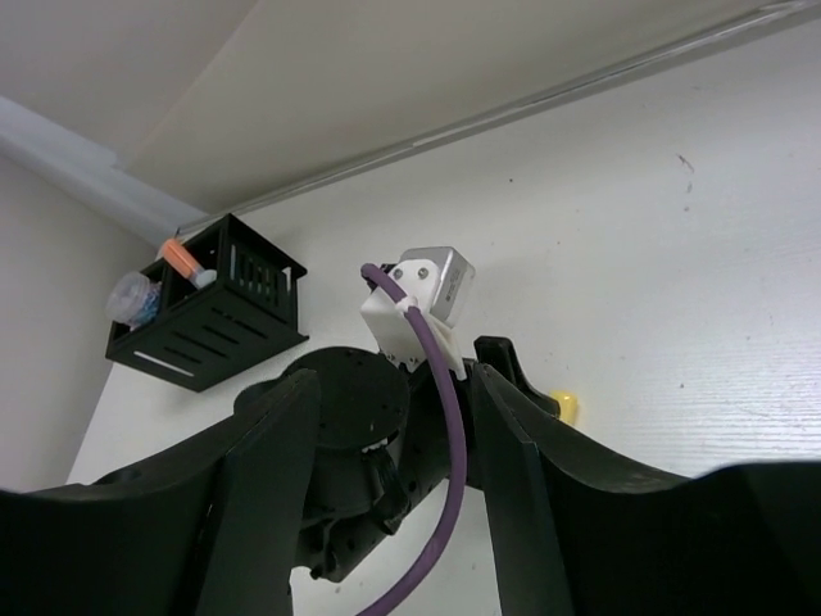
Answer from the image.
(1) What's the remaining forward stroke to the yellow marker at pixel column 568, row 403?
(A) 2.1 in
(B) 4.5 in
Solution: (B)
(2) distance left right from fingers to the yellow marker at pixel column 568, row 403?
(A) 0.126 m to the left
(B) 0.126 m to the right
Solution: (B)
